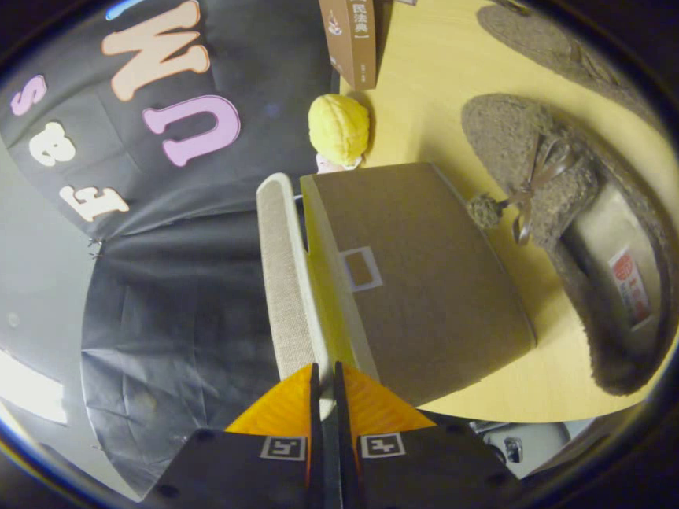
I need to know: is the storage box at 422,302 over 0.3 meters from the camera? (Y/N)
N
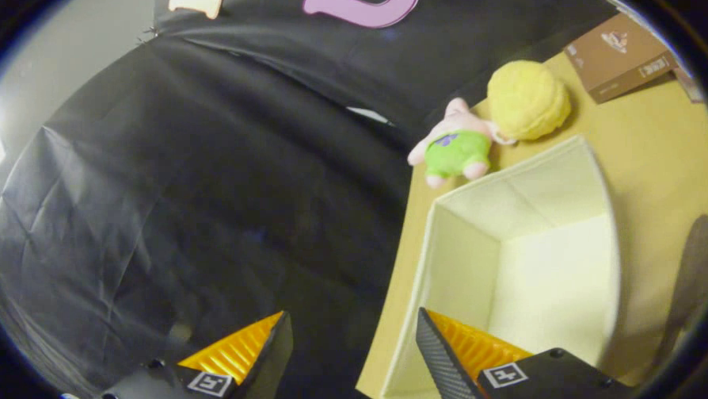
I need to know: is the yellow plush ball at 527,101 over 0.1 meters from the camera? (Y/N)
Y
